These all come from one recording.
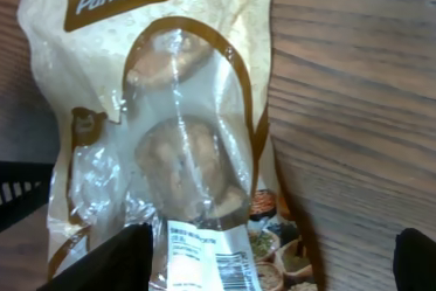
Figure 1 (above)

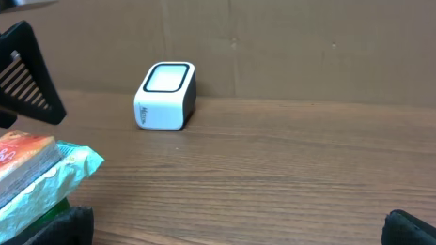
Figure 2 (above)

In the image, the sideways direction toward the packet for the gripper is left.
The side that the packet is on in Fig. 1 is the left.
